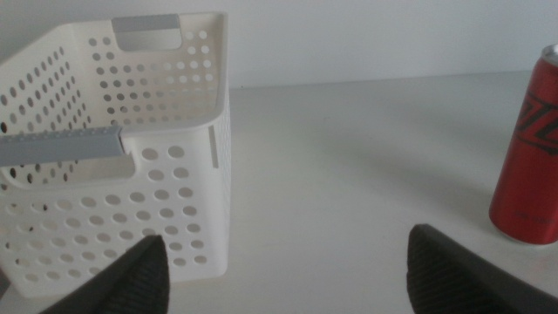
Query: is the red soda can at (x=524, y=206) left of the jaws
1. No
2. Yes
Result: 1
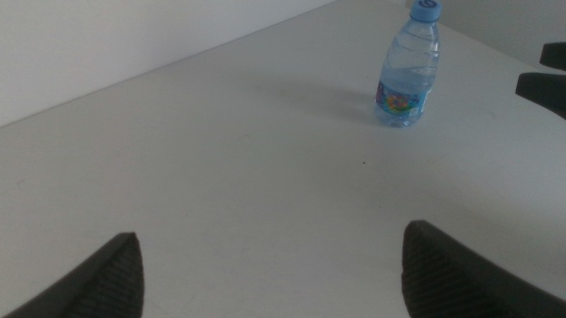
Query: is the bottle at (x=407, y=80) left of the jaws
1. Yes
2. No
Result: 2
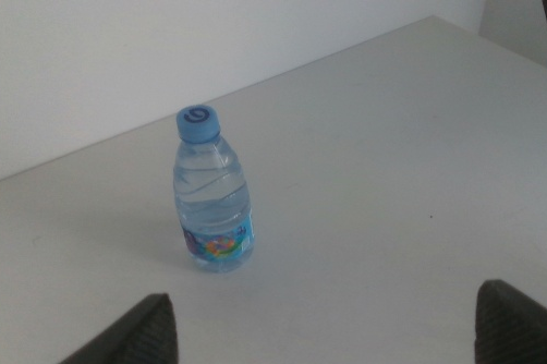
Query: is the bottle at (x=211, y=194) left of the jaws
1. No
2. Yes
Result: 2
